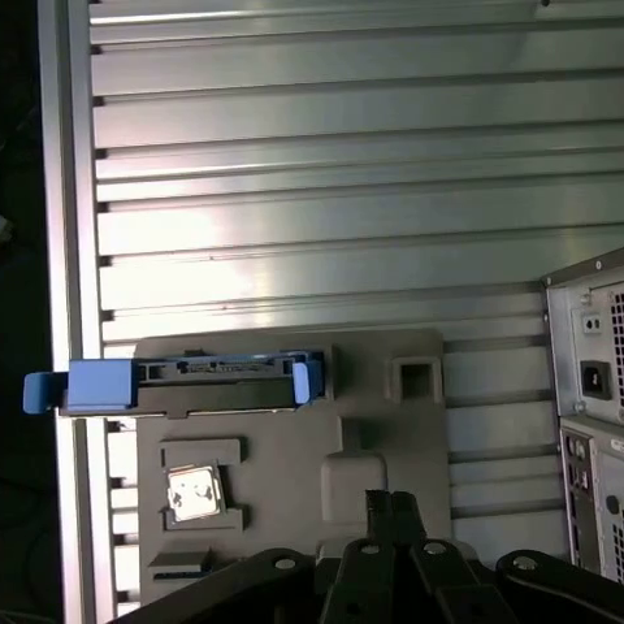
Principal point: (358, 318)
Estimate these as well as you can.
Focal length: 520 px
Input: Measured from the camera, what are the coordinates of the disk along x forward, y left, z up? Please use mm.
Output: [214, 70, -25]
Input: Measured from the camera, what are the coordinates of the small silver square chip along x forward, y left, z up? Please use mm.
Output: [343, 109, -118]
